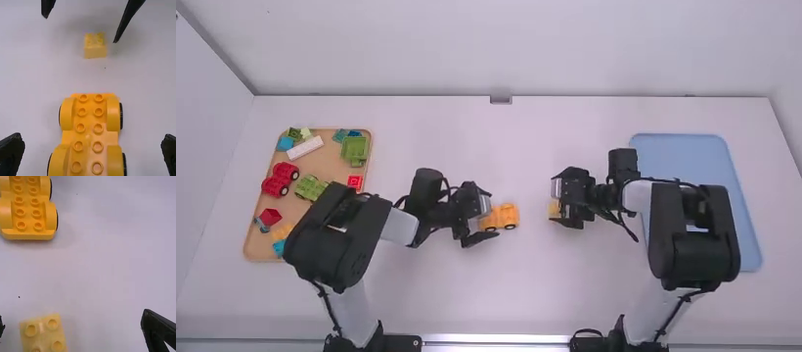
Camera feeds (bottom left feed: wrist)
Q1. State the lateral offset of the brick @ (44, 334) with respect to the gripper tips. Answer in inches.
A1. My estimate is 0.8 in left.

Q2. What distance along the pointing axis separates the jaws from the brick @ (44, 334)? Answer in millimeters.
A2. About 6 mm.

